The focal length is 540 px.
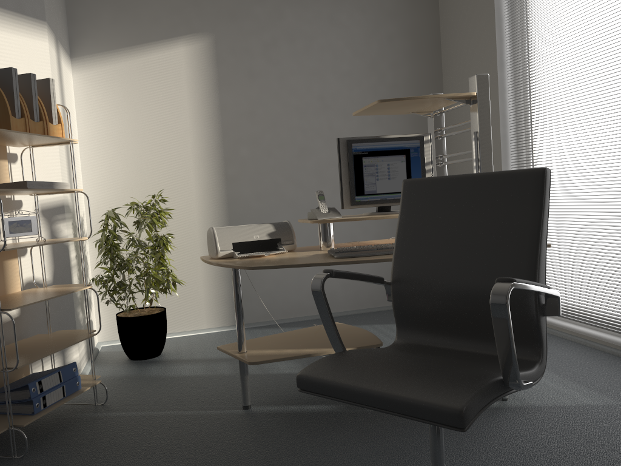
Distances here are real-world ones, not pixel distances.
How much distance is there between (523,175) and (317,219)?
4.33 ft

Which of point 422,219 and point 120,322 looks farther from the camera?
point 120,322

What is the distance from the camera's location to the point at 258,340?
2824 mm

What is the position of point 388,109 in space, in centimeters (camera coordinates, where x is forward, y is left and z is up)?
(295, -43, 68)

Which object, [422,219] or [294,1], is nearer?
[422,219]

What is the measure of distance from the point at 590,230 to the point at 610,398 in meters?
1.31

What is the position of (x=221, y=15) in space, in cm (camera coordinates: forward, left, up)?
(419, 70, 169)

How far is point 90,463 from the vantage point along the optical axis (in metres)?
2.17

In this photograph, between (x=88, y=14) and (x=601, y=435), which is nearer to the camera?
(x=601, y=435)

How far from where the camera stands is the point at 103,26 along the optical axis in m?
3.98

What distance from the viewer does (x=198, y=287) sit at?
13.9ft

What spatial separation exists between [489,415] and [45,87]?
2586 mm

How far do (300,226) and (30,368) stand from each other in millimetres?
2236

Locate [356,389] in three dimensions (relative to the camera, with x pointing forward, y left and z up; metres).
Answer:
(1.33, -0.11, -0.39)

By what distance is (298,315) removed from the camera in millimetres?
4454

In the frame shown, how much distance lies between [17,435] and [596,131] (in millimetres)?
3588

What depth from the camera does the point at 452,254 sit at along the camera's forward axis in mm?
1680

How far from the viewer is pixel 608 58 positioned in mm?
3178

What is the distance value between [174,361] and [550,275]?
8.48 ft

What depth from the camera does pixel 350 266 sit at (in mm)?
4553

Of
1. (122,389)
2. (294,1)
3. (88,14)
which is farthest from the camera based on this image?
(294,1)

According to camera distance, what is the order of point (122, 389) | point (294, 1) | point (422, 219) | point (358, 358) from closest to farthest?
point (358, 358) → point (422, 219) → point (122, 389) → point (294, 1)

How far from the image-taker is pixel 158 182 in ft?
13.5
